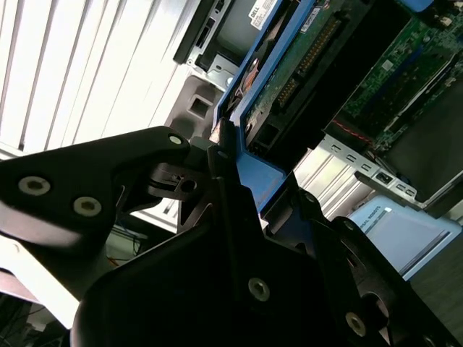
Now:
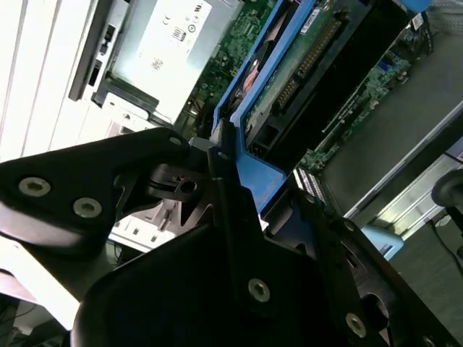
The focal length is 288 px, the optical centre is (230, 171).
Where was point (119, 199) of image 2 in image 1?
on the gripper
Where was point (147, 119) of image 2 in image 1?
hidden
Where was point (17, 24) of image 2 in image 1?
out of view
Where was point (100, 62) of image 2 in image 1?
[213, 21]
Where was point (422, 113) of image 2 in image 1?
out of view
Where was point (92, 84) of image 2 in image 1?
[199, 45]
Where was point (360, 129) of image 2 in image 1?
[431, 108]
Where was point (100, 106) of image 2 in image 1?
[206, 70]
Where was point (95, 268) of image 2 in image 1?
on the gripper
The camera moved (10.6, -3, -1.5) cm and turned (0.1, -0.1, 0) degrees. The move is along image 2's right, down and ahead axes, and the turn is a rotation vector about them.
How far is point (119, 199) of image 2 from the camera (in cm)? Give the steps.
Same point in image 1: it moves with the camera, so can't triangulate
Depth by eye ≈ 9.5 cm
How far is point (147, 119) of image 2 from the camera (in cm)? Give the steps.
Same point in image 1: hidden, so can't triangulate
Depth by eye ≈ 29.0 cm
